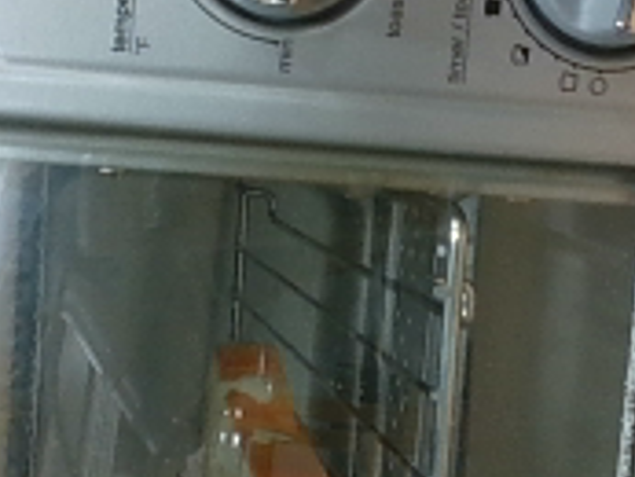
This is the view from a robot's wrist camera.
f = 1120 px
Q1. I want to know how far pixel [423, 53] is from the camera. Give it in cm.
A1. around 20.6 cm

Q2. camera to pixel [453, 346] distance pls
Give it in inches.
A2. around 9.1 in

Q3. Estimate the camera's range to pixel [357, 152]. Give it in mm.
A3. around 210 mm

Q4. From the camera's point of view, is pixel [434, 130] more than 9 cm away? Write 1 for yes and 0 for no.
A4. 1

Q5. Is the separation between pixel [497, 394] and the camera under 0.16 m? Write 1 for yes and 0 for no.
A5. 0

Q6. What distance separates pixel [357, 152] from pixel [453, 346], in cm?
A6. around 4.8 cm

